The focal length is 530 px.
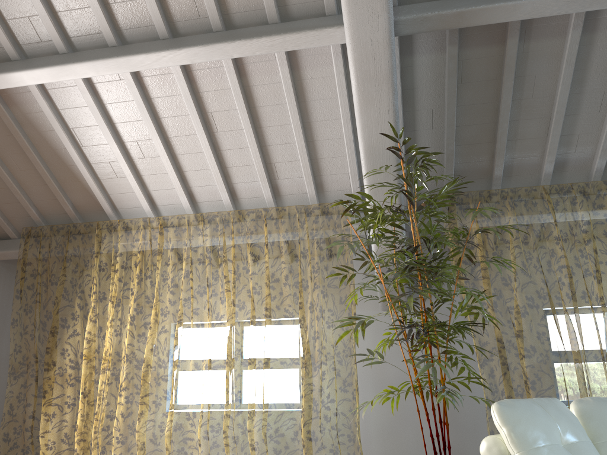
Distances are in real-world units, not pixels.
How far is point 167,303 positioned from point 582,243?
9.22 meters

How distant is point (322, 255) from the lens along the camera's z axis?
12.5 metres

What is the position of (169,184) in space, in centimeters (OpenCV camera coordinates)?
(-133, -42, 519)

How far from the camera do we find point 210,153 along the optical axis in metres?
4.79

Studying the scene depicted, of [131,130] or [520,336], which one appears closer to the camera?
[131,130]

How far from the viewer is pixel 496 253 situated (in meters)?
10.5

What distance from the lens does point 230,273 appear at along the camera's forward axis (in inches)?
517

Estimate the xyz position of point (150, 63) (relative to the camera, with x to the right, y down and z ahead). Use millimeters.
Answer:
(-1147, -1231, 3949)

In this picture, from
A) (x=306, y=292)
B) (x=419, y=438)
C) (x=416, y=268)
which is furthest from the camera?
(x=306, y=292)

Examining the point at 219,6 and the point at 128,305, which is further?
the point at 128,305

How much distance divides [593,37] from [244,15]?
8.41 ft

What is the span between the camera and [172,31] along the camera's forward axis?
4.03 metres

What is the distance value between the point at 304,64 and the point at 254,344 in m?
16.0

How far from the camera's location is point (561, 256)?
9.66m

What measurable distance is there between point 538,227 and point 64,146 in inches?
335

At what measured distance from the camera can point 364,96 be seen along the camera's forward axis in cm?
367

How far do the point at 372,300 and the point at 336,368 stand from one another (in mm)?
6505

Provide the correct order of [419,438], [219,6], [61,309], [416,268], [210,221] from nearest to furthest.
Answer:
[416,268] → [219,6] → [419,438] → [210,221] → [61,309]

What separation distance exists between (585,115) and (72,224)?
1327cm

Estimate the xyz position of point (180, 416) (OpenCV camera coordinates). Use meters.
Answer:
(-2.98, 4.59, 12.74)

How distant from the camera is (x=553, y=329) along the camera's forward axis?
9387 mm

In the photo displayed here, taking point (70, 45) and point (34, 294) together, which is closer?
point (70, 45)

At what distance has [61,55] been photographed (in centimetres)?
413
